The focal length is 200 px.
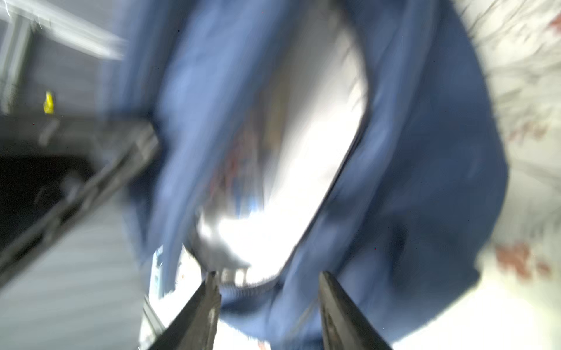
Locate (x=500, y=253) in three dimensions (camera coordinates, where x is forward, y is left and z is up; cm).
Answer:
(11.5, -13.5, -4.6)

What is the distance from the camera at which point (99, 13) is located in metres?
0.537

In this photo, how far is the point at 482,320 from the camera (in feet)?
0.382

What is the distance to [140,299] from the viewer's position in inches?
24.73

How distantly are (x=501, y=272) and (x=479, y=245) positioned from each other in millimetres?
15

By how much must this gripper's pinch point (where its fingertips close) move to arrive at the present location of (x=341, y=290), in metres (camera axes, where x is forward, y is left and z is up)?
(-0.015, -0.030, 0.005)

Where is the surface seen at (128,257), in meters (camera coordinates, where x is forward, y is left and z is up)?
(0.614, 0.443, -0.257)

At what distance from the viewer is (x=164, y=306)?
492 mm

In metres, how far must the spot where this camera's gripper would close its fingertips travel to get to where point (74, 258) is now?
0.706

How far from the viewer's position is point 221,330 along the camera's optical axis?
0.304 m

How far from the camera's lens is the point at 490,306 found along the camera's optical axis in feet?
0.377

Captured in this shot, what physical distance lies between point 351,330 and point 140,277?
76.9 centimetres

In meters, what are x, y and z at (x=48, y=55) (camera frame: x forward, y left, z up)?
(0.549, 0.619, 0.300)

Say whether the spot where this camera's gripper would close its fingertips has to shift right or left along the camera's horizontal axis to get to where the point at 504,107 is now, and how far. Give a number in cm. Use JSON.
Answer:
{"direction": "right", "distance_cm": 14.4}

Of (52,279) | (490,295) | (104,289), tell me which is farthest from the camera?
(104,289)

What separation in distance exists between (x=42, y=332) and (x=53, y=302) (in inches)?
2.43

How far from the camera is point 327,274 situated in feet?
0.309

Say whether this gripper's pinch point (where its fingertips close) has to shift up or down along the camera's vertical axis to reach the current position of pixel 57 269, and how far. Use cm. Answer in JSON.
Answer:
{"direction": "down", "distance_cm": 19.0}

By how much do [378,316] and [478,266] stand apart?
0.067 metres

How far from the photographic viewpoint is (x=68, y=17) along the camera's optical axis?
549mm

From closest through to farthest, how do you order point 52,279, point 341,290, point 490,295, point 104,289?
point 341,290, point 490,295, point 52,279, point 104,289

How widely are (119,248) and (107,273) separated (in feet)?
0.223

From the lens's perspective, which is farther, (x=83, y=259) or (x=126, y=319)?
(x=126, y=319)

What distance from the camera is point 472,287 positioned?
0.120 m

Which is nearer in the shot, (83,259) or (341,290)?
(341,290)
